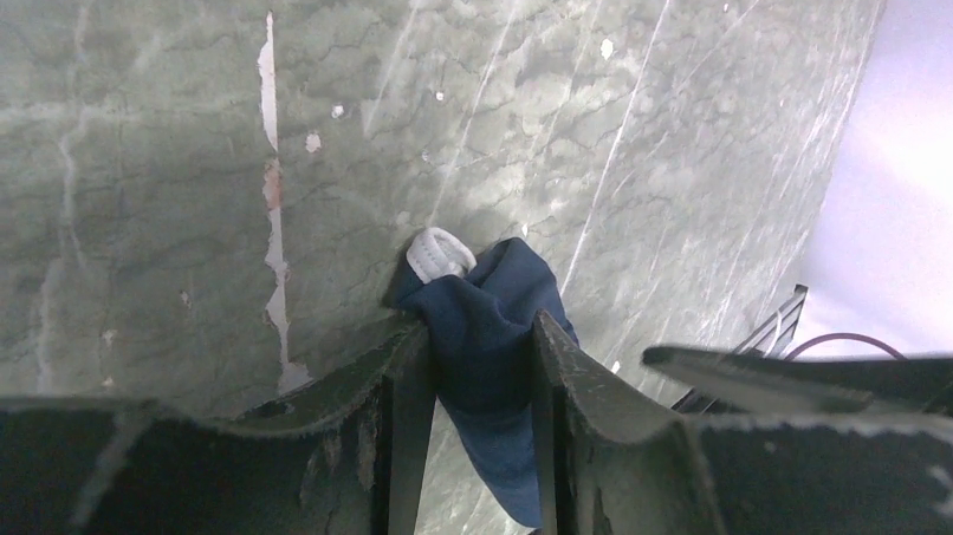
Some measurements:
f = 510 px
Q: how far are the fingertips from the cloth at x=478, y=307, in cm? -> Around 1.6 cm to the cloth at x=478, y=307.
